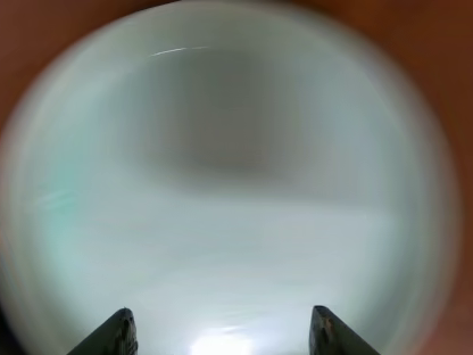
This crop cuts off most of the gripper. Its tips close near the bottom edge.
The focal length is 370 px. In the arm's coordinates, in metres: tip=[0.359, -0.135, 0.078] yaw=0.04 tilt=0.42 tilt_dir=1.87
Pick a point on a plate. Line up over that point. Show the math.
Plate: at (220, 195)
Going straight down, the gripper lands at: (236, 272)
Error right in the image ≈ -0.008 m
Error up in the image ≈ 0.037 m
Image right, in the arm's axes = (cos(yaw), sin(yaw)) = (cos(0.04), sin(0.04)) = (0.999, 0.040)
Image up, in the arm's axes = (-sin(yaw), cos(yaw)) = (-0.040, 0.999)
Move = error right × image right + error up × image up = -0.008 × (0.999, 0.040) + 0.037 × (-0.040, 0.999) = (-0.009, 0.037) m
New position = tip + move = (0.359, -0.135) + (-0.009, 0.037) = (0.350, -0.098) m
Length of the move = √((-0.009)² + 0.037²) = 0.038 m
Lined up to begin with (within 0.02 m)? 0.038 ≥ 0.02, so no
